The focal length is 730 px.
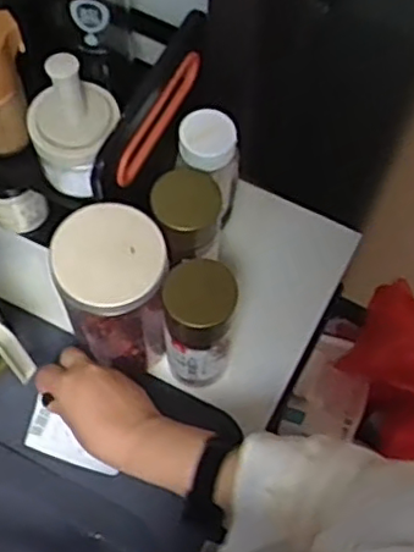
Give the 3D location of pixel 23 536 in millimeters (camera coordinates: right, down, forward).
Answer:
(-175, 249, 683)

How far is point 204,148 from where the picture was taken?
702mm

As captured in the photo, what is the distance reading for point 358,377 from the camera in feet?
3.119

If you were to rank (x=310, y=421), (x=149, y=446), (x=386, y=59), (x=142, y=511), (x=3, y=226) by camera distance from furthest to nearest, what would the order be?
(x=386, y=59) > (x=310, y=421) > (x=3, y=226) > (x=142, y=511) > (x=149, y=446)

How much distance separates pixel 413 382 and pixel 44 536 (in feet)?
1.593

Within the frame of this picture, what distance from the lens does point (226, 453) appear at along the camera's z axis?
548mm

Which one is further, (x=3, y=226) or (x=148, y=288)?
(x=3, y=226)

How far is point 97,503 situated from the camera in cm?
69.9

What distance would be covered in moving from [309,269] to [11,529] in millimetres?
409

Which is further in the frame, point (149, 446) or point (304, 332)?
point (304, 332)

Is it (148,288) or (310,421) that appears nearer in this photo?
(148,288)

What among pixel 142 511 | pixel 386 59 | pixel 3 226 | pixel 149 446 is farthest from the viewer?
pixel 386 59

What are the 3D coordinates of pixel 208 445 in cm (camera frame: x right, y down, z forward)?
(0.1, 13.0, 55.3)

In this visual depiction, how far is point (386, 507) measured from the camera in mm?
362

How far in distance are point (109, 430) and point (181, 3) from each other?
38.6 centimetres

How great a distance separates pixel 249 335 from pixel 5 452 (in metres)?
0.306

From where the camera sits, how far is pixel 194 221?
27.06 inches

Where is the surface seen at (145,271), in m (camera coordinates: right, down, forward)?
(-0.050, -0.003, 0.603)

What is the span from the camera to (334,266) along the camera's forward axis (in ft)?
2.625

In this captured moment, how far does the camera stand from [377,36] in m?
1.132

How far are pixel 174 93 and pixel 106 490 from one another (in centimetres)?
38.4

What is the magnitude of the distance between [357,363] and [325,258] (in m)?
0.218

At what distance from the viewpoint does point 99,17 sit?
665 millimetres
